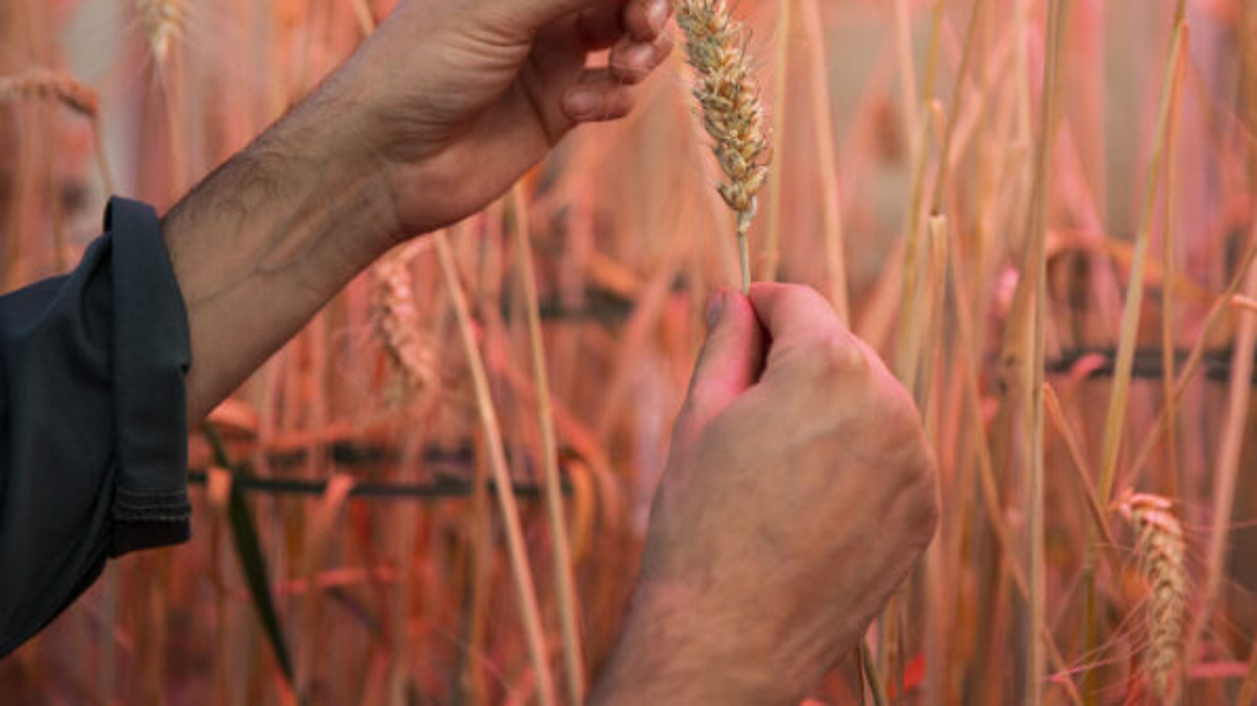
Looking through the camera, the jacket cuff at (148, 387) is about 0.714 meters away.
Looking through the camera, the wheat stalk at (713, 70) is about 0.614 meters away.
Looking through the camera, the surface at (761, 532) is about 0.582 meters away.
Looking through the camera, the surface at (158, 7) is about 0.832 meters away.
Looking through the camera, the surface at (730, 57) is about 0.615 meters away.
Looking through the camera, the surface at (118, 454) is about 0.715 meters away.
